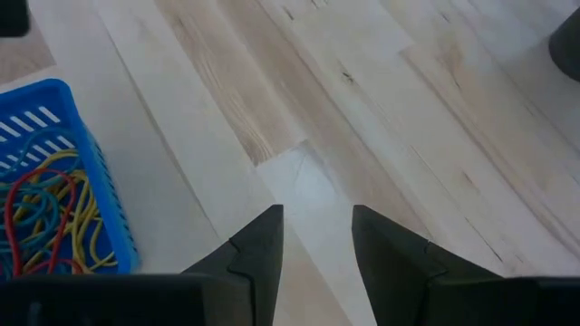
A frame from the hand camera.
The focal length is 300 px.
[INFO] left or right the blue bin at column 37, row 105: Left.
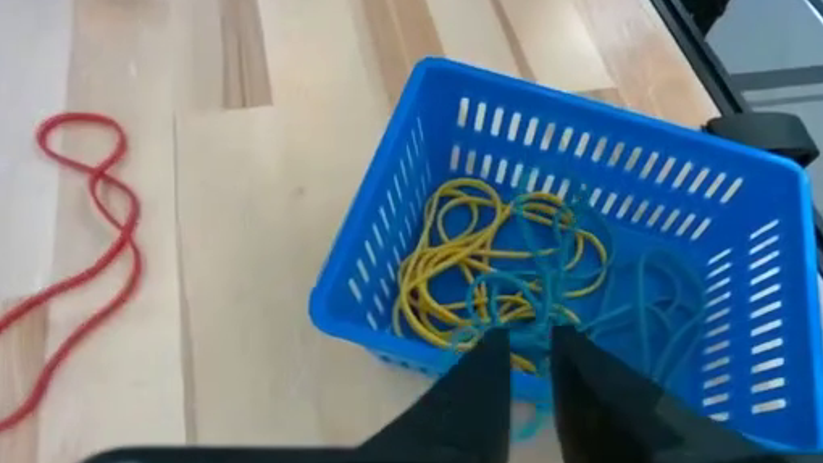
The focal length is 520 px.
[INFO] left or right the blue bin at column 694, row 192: Right.
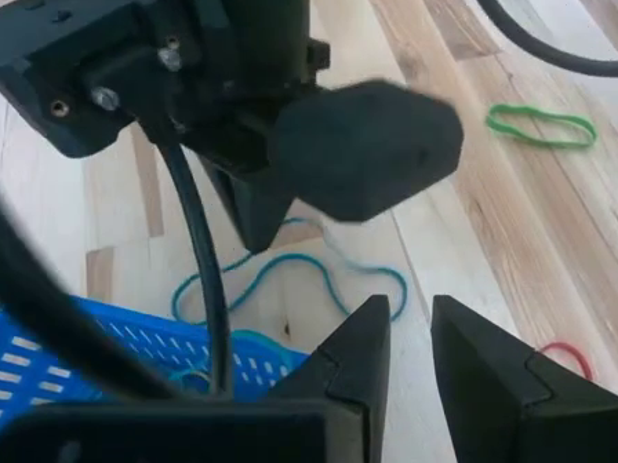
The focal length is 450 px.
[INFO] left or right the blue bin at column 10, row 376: Left.
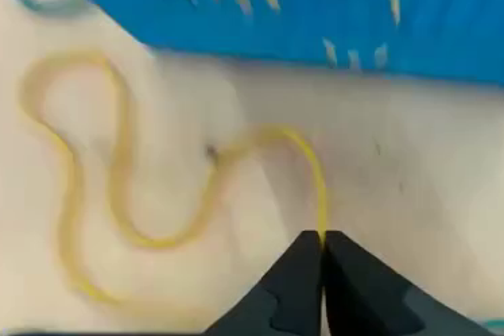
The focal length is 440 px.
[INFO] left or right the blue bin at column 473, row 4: Right.
